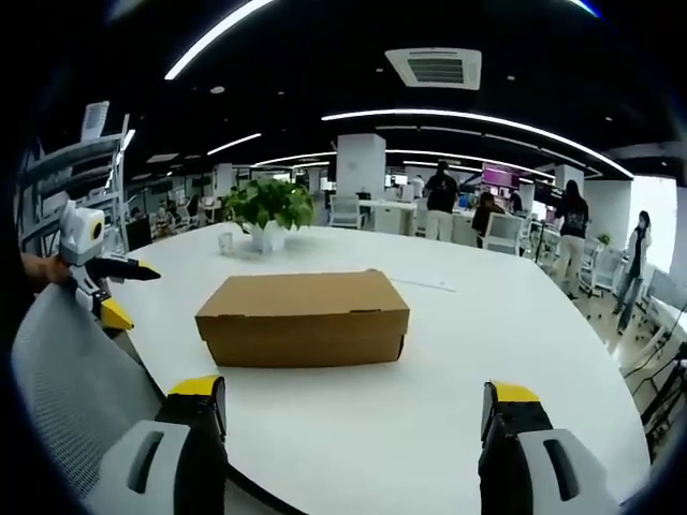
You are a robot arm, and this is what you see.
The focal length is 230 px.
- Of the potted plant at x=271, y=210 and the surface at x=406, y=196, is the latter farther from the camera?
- yes
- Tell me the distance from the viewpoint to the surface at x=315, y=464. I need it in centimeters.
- around 17.3 cm
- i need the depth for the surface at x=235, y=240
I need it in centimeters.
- around 106.9 cm
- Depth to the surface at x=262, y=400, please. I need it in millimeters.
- around 246 mm
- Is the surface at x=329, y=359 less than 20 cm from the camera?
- no
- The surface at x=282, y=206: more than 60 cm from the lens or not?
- yes
